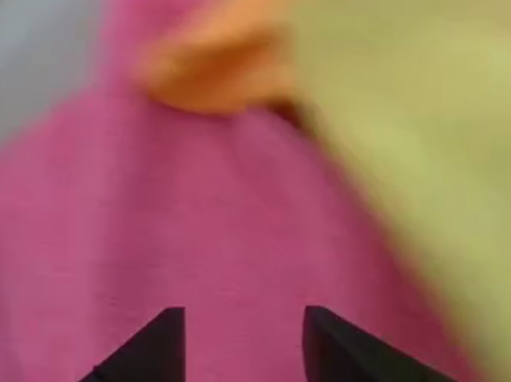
Please state the horizontal and vertical adjustment that aligns the gripper's axis with the pink towel at (144, 208). Report lengths in millimeters.

29 millimeters to the left, 11 millimeters up

What move in the plane normal to the approach direction makes the tool tip face the yellow towel at (491, 75) head-on in millimeters?

64 millimeters to the right, 53 millimeters up

Does the TCP fall short of the pink towel at (144, 208) after 30 millimeters along its heading? (yes/no)

Yes

tcp to the yellow towel at (491, 75) along the approach axis, how far
Report lengths in millimeters.

36 millimeters

